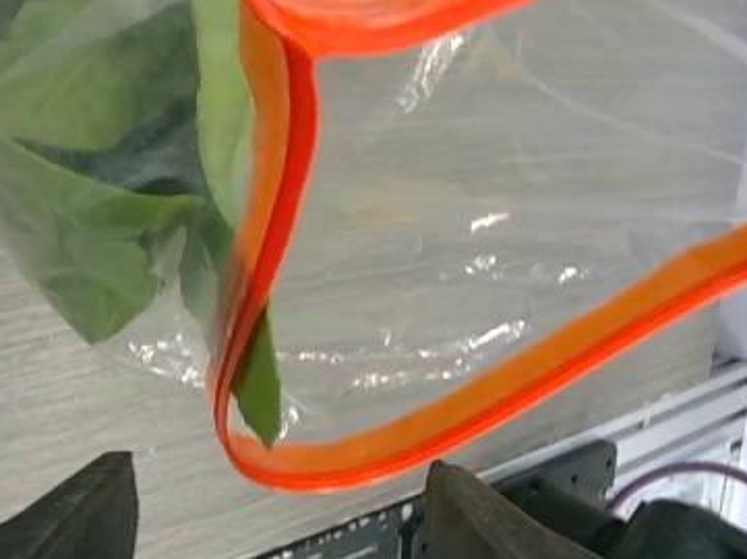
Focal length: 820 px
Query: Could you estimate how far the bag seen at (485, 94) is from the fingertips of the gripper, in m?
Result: About 0.326m.
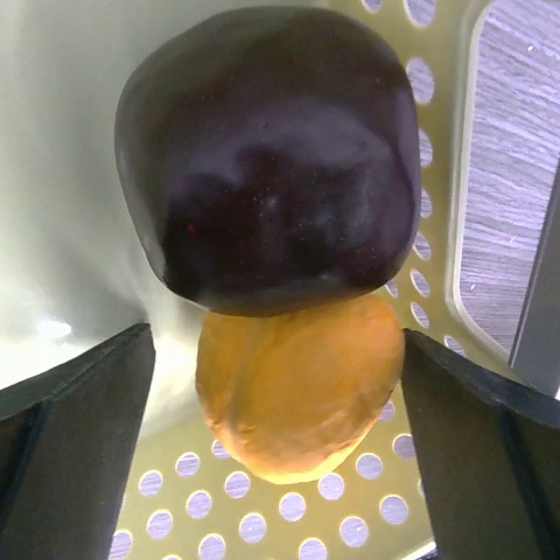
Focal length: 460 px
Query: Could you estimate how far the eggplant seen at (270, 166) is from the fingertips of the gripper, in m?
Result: About 0.084m.
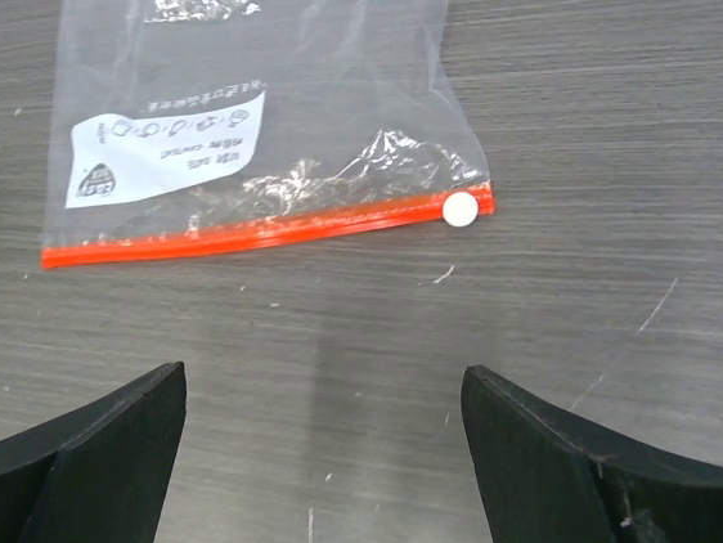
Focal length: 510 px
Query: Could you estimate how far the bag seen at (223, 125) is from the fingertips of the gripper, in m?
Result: About 0.192m.
